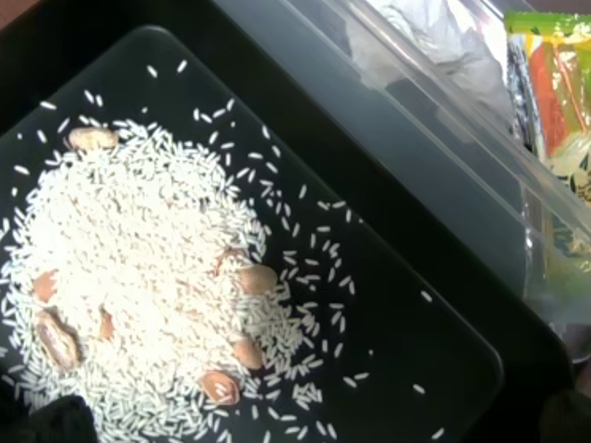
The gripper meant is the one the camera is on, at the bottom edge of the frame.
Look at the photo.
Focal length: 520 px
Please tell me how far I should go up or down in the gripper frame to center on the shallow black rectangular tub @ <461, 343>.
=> 8.2 cm down.
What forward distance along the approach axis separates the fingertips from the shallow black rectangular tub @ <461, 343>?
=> 13.0 cm forward.
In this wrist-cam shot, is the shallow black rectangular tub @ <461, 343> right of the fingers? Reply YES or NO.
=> YES
